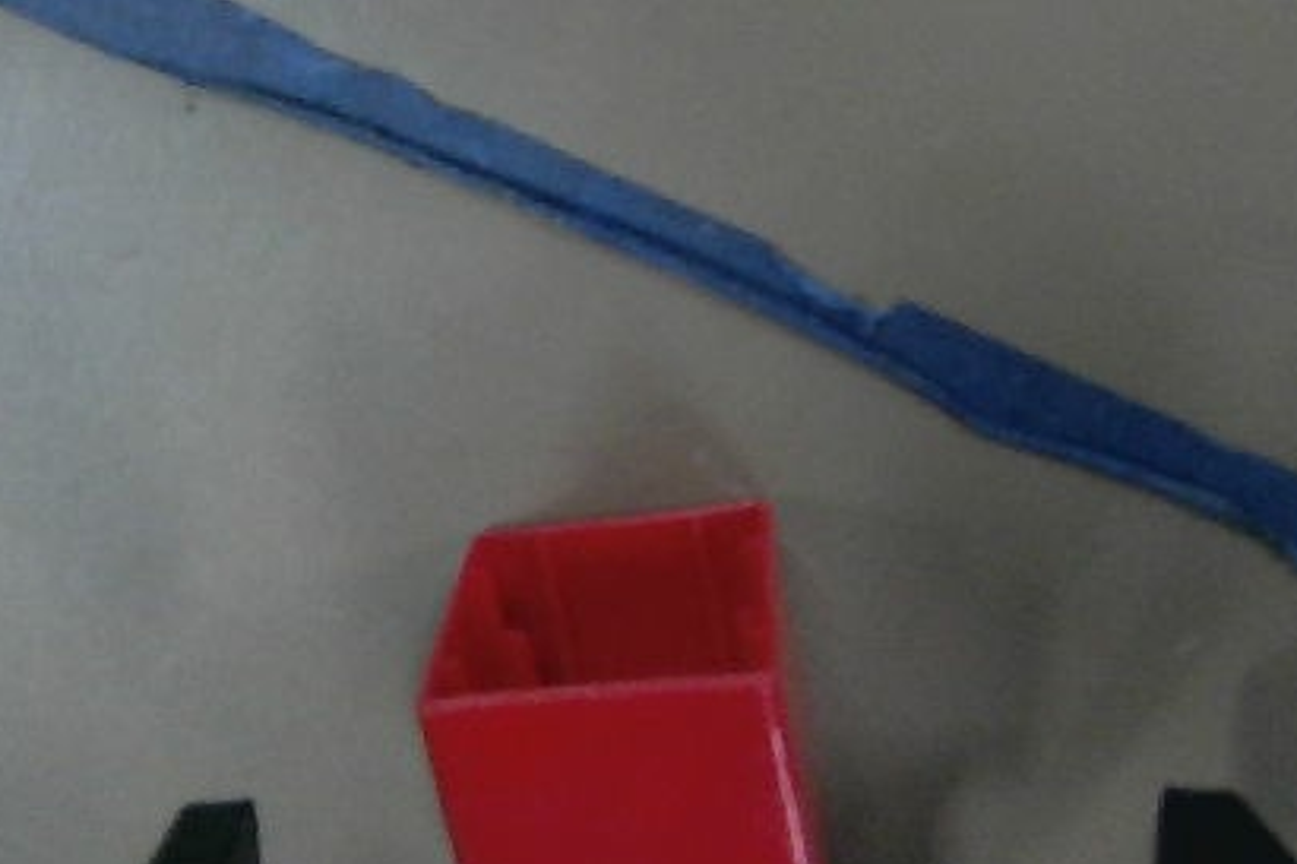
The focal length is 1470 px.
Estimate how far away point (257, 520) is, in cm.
15.5
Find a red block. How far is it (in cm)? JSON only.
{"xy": [618, 761], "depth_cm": 12.3}
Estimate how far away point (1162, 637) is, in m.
0.148
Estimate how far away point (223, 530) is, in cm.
15.5
